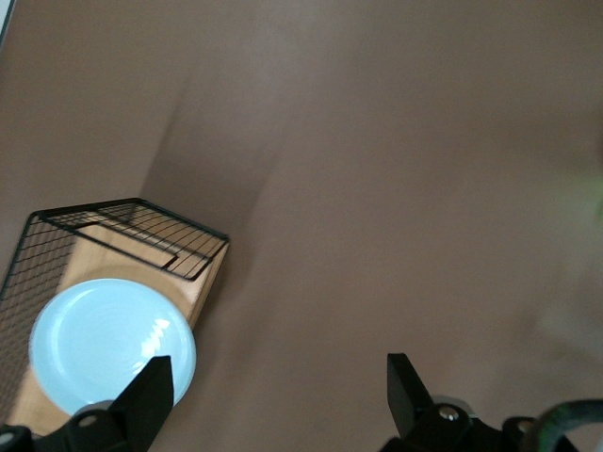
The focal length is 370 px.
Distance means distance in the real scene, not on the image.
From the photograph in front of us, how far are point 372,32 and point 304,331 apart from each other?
0.50 metres

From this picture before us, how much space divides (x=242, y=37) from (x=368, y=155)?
0.26 metres

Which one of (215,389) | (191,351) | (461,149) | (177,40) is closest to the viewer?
(191,351)

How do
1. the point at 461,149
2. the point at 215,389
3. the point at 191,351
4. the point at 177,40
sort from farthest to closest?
the point at 215,389 > the point at 461,149 > the point at 177,40 > the point at 191,351

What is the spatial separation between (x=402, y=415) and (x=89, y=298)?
15.80 inches

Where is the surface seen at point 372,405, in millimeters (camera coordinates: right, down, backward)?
(124, 322, -656)

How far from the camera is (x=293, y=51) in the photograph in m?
0.55

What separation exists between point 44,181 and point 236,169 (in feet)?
0.98

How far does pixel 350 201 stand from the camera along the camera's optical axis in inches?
23.47

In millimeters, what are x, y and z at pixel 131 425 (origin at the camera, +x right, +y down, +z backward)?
(-54, 62, -114)

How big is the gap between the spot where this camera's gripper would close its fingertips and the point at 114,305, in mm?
329

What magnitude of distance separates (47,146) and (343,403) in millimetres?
648

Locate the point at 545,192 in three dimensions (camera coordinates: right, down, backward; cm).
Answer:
(40.9, -5.9, -61.3)

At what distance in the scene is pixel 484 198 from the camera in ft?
2.00

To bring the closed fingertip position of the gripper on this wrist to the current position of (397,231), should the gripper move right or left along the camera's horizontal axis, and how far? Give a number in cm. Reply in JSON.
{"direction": "right", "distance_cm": 16.6}

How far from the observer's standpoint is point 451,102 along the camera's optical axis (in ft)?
1.91

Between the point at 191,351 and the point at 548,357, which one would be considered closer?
the point at 191,351

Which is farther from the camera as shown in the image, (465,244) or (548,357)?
(548,357)

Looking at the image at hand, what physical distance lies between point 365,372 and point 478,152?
42.4 centimetres

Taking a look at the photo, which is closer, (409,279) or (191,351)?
(191,351)

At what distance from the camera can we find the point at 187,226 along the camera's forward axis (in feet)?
1.89

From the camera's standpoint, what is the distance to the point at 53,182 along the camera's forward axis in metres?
0.56

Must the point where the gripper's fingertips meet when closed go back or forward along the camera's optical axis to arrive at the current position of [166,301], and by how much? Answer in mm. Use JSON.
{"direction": "forward", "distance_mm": 253}

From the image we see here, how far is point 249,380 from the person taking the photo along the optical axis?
633 millimetres

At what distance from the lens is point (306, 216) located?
59.6 centimetres

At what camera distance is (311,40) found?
0.55 metres

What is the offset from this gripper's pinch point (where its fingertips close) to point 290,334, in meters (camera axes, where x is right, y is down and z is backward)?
(-0.012, 0.124, -0.461)
